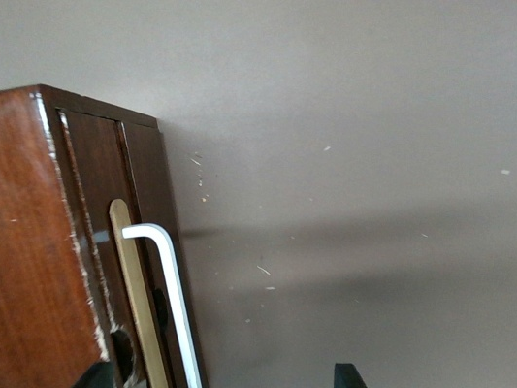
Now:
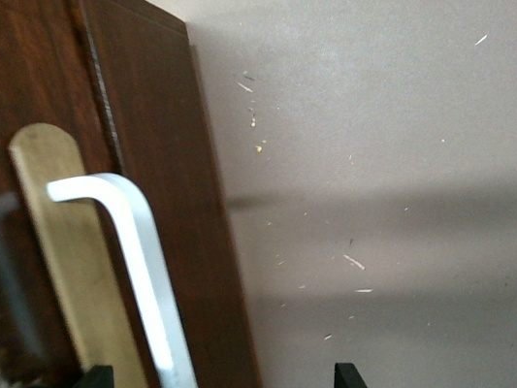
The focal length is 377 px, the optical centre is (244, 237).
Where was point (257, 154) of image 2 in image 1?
[202, 203]
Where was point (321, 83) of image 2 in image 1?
[243, 163]
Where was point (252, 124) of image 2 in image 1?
[199, 184]
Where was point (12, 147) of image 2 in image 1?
[110, 212]
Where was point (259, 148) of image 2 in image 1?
[204, 200]
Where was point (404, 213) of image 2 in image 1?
[292, 240]
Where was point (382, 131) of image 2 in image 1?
[278, 192]
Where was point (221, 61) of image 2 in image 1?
[180, 144]
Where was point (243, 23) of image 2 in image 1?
[195, 123]
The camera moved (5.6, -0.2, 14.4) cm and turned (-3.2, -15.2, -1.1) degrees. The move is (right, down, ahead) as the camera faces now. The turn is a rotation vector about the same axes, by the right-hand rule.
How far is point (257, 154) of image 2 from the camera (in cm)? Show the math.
Match in image 1: (202, 203)
Lens distortion: small
With the camera's turn undone = (202, 203) rotated by (3.2, 15.2, 1.1) degrees = (304, 181)
Parallax in x = 304 - 257 = 47 px
Pixels from centre = 304 - 244 = 60 px
Depth = (focal length · move right - pixels from centre · move ahead) / parallax = (377 · 5.6 - 60 · 14.4) / 47 = (2111.2 - 864) / 47 = 1247.2 / 47 = 26.5 cm
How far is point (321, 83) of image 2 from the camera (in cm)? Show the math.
Match in image 1: (243, 163)
Lens distortion: small
With the camera's turn undone = (243, 163) rotated by (3.2, 15.2, 1.1) degrees = (348, 139)
Parallax in y = 139 - 83 = 56 px
Pixels from centre = 139 - 237 = -98 px
Depth = (focal length · move down - pixels from centre · move ahead) / parallax = (377 · (-0.2) - (-98) · 14.4) / 56 = (-75.4 - (-1411.2)) / 56 = 1335.8 / 56 = 23.9 cm
